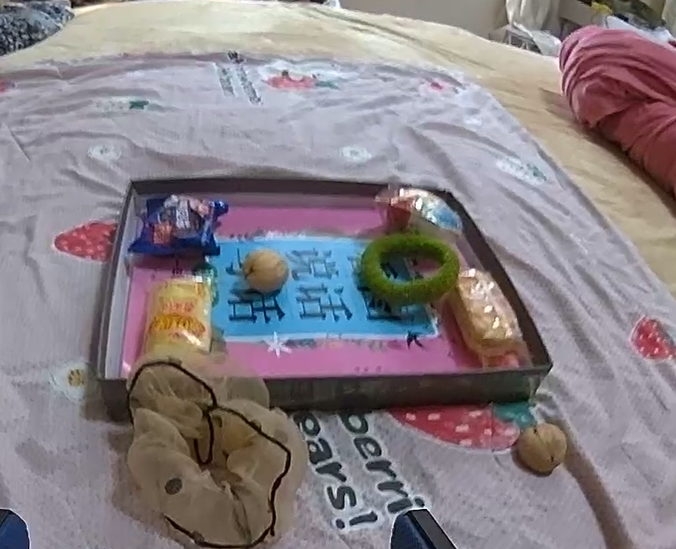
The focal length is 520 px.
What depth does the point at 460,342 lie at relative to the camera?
0.382 metres

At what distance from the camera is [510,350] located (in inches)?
14.10

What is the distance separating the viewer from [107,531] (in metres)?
0.217

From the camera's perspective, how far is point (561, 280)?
1.581 ft

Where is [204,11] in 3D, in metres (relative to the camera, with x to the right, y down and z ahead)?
(-0.319, -0.749, 1.278)

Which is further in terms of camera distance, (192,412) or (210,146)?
(210,146)

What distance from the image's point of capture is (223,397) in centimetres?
25.3

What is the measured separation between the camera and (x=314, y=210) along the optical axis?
1.582 feet

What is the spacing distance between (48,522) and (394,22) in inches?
61.24

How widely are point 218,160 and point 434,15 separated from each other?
268.8 centimetres

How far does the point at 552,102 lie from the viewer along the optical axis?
3.490ft

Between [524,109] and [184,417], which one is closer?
[184,417]

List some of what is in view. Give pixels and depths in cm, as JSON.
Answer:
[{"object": "orange wrapped snack", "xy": [483, 311], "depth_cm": 36.9}, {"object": "walnut", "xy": [265, 267], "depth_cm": 36.7}, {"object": "shallow dark tray", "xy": [320, 353], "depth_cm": 34.6}, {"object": "beige scrunchie", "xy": [214, 462], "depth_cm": 24.8}, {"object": "yellow snack packet", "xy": [179, 316], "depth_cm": 31.0}, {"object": "blue snack packet", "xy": [176, 222], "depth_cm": 39.6}]

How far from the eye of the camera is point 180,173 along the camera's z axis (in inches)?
19.31

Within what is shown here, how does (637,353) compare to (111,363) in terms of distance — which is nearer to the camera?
(111,363)

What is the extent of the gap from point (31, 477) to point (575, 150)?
35.23 inches

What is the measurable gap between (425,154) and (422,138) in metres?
0.040

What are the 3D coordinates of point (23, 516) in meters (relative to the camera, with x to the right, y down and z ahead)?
(-0.159, 0.122, 0.207)
